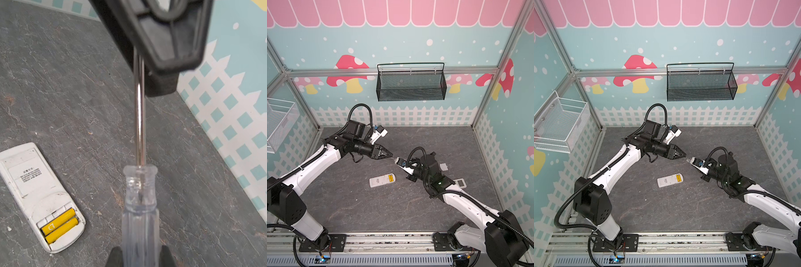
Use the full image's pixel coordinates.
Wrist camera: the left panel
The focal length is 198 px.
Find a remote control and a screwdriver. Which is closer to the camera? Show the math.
Remote control: pixel (34, 187), depth ≈ 26.1 cm
Screwdriver: pixel (139, 199), depth ≈ 8.5 cm
Comparison: 8.5 < 26.1
Closer: screwdriver
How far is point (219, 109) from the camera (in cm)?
56.4
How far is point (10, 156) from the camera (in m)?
0.267
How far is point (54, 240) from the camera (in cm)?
24.2
